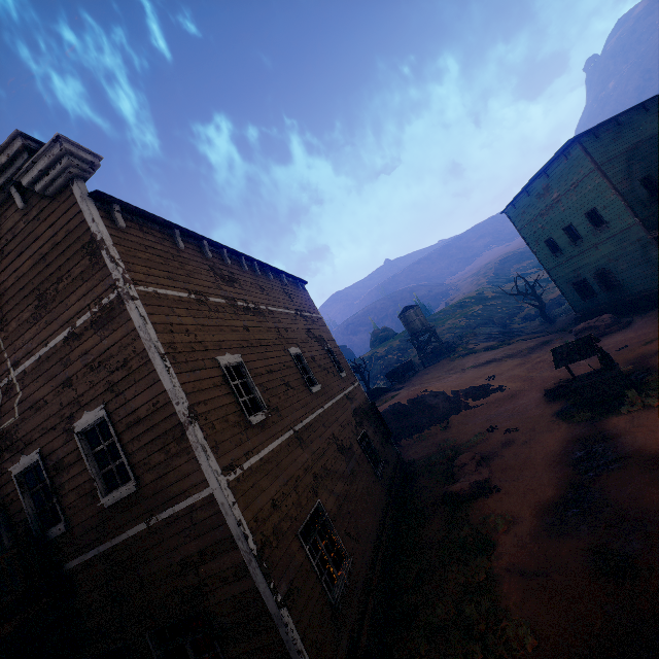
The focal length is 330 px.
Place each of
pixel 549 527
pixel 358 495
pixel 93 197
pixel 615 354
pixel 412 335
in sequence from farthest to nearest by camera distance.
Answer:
pixel 412 335
pixel 615 354
pixel 358 495
pixel 549 527
pixel 93 197

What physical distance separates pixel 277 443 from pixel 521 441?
1045 cm

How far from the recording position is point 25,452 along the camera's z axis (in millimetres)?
6855

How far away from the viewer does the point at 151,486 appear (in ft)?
19.5

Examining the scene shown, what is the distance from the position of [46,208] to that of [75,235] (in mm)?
1024

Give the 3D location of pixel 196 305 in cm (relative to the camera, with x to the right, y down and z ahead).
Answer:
(-318, -58, 786)

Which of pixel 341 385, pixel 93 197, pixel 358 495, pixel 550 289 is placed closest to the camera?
pixel 93 197

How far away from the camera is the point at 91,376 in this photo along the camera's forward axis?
6355 mm

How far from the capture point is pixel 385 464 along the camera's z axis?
13648 mm

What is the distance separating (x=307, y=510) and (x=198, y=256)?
7.11m

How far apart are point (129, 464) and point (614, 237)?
2723 centimetres

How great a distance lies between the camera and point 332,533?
7.73m

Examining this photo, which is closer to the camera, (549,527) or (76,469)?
(76,469)

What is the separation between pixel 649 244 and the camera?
19.0 m

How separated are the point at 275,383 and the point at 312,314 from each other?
24.6 ft

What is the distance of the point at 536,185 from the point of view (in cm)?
2370

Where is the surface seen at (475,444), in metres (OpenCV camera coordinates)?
(6.72, 5.29, 15.19)

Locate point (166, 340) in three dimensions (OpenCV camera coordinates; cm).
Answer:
(-312, 21, 630)

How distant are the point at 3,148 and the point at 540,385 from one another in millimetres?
22199

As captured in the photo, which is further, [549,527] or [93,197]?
[549,527]

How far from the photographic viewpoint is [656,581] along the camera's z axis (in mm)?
5590

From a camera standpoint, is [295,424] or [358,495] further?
[358,495]

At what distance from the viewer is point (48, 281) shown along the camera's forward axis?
22.1 feet
